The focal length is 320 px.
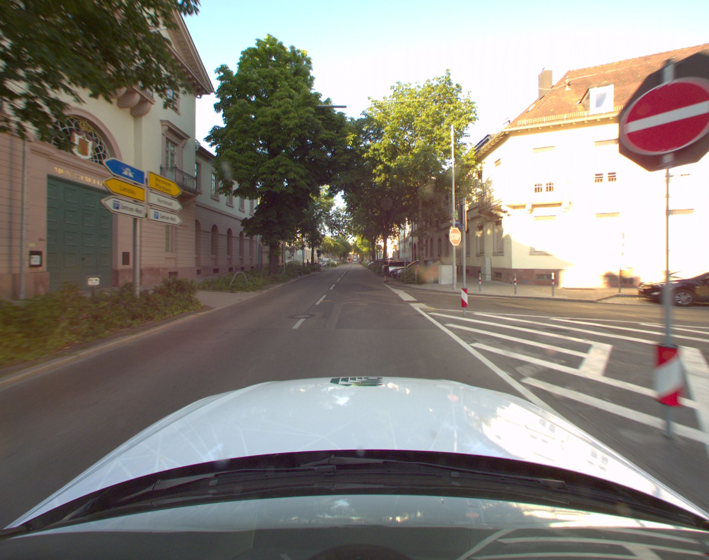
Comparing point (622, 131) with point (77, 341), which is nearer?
point (622, 131)

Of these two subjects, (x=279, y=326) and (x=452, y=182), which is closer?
(x=279, y=326)

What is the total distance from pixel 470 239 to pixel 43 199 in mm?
23335

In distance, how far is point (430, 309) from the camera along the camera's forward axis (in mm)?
9984

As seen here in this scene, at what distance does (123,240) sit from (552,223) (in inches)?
861

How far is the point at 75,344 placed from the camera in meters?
5.91

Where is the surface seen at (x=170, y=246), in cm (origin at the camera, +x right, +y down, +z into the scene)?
(-1125, -203, 1932)

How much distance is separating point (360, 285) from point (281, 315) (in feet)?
36.3

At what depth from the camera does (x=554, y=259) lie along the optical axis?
54.5 ft

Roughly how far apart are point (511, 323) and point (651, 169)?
1413cm

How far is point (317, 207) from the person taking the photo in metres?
35.0

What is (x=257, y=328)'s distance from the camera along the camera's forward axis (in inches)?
288

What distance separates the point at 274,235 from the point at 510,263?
1486cm

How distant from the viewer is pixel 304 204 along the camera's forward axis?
22795 mm

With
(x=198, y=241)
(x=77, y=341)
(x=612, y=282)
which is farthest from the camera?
(x=198, y=241)

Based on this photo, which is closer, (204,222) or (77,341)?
(77,341)

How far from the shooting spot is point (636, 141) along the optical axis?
283 centimetres

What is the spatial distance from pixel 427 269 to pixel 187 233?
1581cm

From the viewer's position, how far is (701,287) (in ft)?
36.6

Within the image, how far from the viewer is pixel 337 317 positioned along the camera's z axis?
871 centimetres

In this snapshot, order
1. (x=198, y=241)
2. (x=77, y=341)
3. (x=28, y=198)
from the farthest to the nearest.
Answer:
1. (x=198, y=241)
2. (x=28, y=198)
3. (x=77, y=341)

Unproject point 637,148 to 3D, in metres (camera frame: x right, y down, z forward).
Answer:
(2.57, -1.18, 2.83)

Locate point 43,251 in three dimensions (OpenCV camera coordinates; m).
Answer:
(-11.30, -1.03, 11.46)
